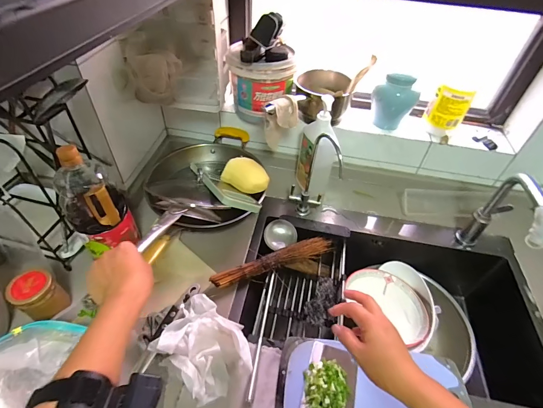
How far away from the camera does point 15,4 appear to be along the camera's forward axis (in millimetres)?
216

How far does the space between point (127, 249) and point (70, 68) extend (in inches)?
15.29

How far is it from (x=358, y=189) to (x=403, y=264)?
10.17 inches

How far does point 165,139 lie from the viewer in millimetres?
962

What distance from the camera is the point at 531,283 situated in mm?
735

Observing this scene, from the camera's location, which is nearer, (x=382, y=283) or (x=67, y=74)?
(x=67, y=74)

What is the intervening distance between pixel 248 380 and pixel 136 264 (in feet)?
0.998

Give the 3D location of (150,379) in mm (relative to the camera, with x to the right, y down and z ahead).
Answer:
(-126, 182, 324)

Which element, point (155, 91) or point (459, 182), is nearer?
point (155, 91)

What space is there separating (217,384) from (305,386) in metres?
0.155

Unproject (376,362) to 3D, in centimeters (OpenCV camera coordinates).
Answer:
(12.9, 19.5, 38.2)

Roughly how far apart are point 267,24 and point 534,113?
69.9cm

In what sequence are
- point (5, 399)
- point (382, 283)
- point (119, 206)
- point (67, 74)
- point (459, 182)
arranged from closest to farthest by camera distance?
point (5, 399)
point (67, 74)
point (119, 206)
point (382, 283)
point (459, 182)

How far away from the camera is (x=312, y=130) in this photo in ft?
2.601

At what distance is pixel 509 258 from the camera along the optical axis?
0.782 metres

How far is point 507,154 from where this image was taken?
2.704 feet

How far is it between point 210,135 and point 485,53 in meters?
0.837

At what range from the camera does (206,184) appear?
751 millimetres

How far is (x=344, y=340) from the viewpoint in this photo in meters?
0.428

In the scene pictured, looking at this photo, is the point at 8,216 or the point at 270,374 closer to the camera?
the point at 270,374

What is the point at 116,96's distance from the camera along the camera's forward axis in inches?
28.06

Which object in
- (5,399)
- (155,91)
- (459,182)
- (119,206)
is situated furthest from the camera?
(459,182)

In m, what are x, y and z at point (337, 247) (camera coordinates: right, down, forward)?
(0.183, 0.121, 0.859)
